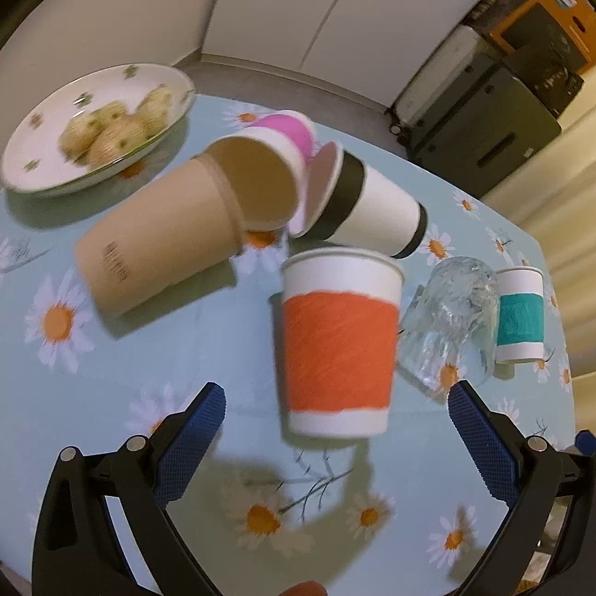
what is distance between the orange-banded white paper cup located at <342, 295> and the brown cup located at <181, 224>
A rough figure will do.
Roughly 86 millimeters.
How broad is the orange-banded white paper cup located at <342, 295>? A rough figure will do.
Roughly 60 millimeters.
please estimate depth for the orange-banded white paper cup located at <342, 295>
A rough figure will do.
Roughly 139 millimeters.
